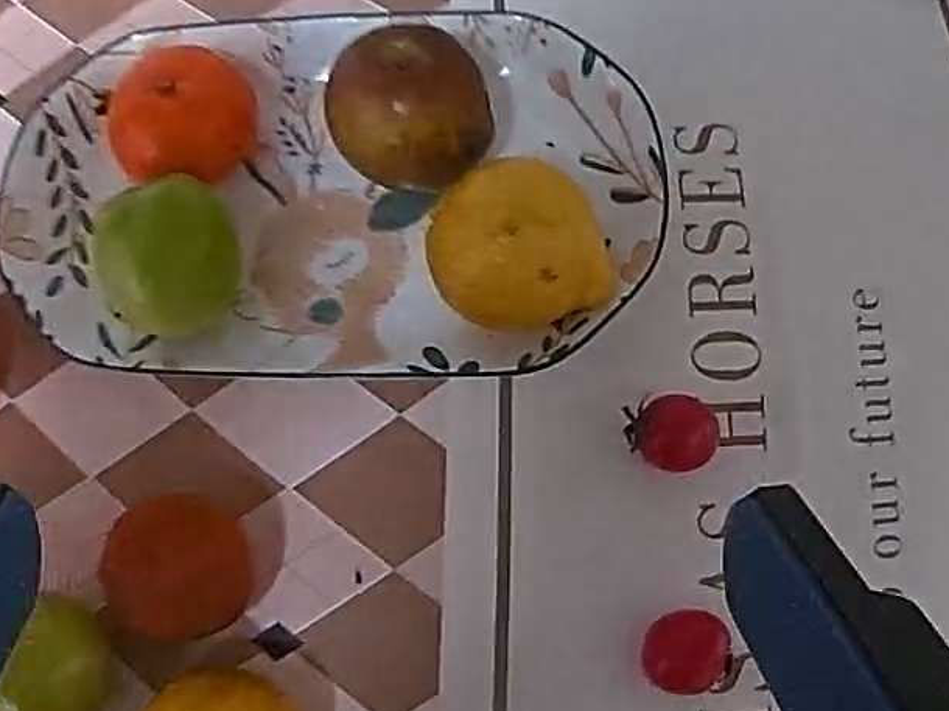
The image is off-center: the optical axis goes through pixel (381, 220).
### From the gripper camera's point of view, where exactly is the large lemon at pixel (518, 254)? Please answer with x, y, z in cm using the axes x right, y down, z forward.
(4.7, 0.7, 31.9)

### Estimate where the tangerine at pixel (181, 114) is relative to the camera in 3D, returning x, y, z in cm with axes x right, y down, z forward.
(-7.7, -4.7, 36.9)

